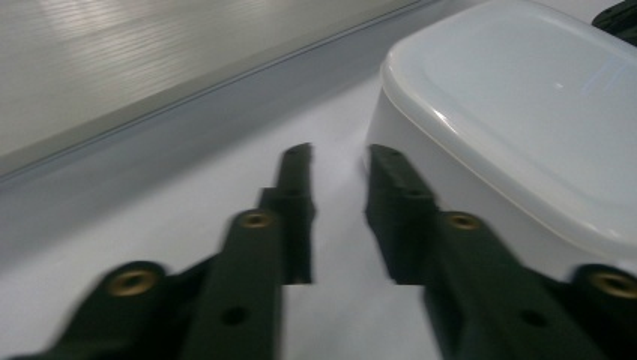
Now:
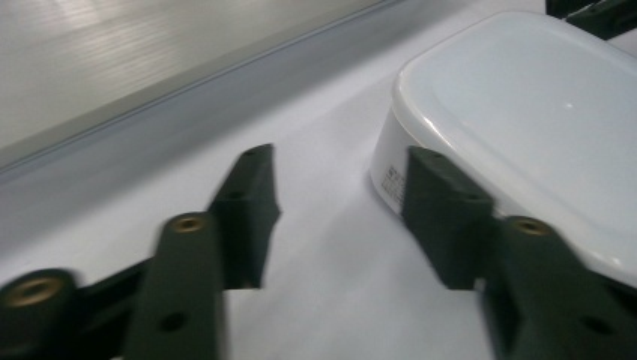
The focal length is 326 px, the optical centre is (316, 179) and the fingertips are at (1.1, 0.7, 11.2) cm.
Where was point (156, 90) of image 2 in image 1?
[167, 97]
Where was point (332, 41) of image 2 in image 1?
[350, 47]
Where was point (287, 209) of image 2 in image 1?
[321, 207]
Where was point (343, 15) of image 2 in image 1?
[361, 22]
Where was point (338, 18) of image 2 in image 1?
[356, 25]
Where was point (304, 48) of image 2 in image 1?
[320, 54]
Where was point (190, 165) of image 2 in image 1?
[212, 168]
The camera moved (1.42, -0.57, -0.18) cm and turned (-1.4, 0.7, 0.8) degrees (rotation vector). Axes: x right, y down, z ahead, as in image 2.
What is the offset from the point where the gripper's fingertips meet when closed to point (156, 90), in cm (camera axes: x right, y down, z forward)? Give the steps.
In image 1: (167, 97)
Lens distortion: small
With the camera's turn undone = (167, 97) rotated by (1.4, -0.7, -0.8) degrees = (160, 90)
Disparity in x = 160 - 156 = 4 px, too small to triangulate
Depth by eye ≈ 17.7 cm
Right of the camera = (x - centre x) × depth / focal length = (156 - 316) × 17.7 / 326 = -8.7 cm
Down from the camera = (y - centre y) × depth / focal length = (90 - 179) × 17.7 / 326 = -4.8 cm
From the fingertips = (right, down, depth) - fingertips = (-8.7, -4.8, 17.7) - (1.1, 0.7, 11.2) = (-9.8, -5.5, 6.5) cm
Between the fingers? no
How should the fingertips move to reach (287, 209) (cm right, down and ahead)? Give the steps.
In image 1: (321, 207)
Lens distortion: small
With the camera's turn undone = (321, 207) rotated by (1.4, -0.7, -0.8) degrees = (317, 199)
Disparity in x = 317 - 287 = 30 px
Pixels from centre = 317 - 316 = 1 px
Depth = (focal length × move right - pixels from centre × move ahead) / disparity = (326 × 1.42 - 1 × (-0.18)) / 30 = (462.92 - (-0.18)) / 30 = 463.1 / 30 = 15.4 cm
Right of the camera = (x - centre x) × depth / focal length = (287 - 316) × 15.4 / 326 = -1.4 cm
Down from the camera = (y - centre y) × depth / focal length = (209 - 179) × 15.4 / 326 = 1.4 cm
From the fingertips = (right, down, depth) - fingertips = (-1.4, 1.4, 15.4) - (1.1, 0.7, 11.2) = (-2.5, 0.7, 4.2) cm
Between the fingers? no
